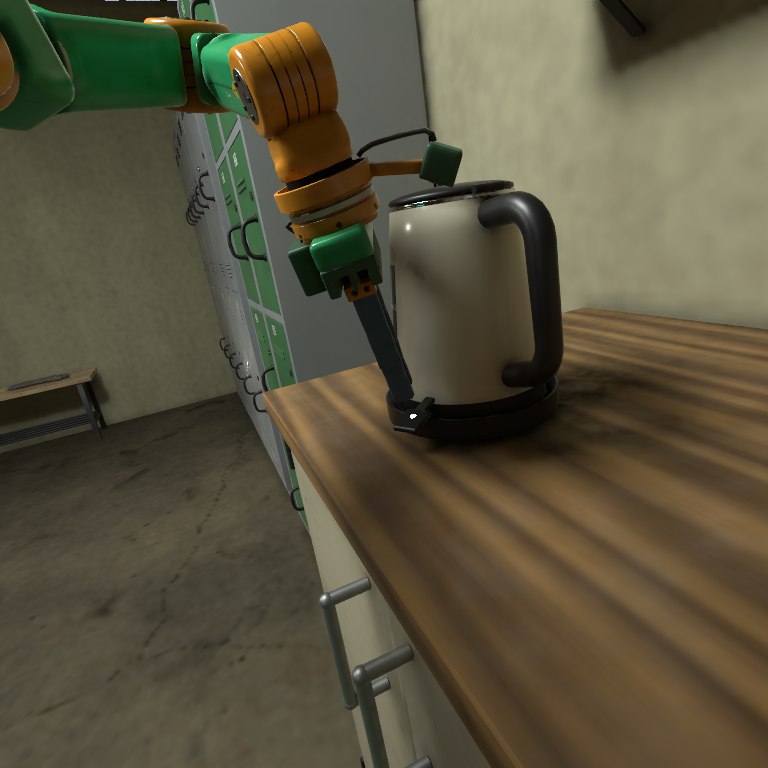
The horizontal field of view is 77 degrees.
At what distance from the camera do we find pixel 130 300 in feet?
11.391

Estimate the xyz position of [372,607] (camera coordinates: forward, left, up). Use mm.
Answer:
(445, 11, -208)

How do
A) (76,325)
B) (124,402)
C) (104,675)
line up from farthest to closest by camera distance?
1. (124,402)
2. (76,325)
3. (104,675)

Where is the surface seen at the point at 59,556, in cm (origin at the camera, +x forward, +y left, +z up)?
(201.7, 136.7, -72.7)

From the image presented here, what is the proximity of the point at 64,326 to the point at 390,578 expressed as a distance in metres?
3.827

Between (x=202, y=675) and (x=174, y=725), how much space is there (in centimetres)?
14.0

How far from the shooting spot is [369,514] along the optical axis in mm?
353

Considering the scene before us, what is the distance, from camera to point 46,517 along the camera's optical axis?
2.363 metres

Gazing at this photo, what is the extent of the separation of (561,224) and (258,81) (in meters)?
0.738

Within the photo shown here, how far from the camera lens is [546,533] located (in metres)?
0.303

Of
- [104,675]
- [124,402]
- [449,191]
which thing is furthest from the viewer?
[124,402]

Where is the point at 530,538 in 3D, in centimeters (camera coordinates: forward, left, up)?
(30.1, -9.2, -9.7)

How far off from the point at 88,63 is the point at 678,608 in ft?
1.608

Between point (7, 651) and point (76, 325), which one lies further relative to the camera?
point (76, 325)

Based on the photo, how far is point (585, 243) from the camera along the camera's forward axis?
2.765 ft

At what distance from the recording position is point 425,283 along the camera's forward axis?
42.6 cm

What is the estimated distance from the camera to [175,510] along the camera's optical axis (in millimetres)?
2237

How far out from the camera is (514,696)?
0.206 m

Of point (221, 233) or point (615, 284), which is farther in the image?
point (221, 233)

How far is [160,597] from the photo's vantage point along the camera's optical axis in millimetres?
1676

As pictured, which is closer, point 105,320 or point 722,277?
point 722,277

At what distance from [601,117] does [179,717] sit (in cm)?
161.2

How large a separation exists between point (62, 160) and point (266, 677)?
3.408 metres
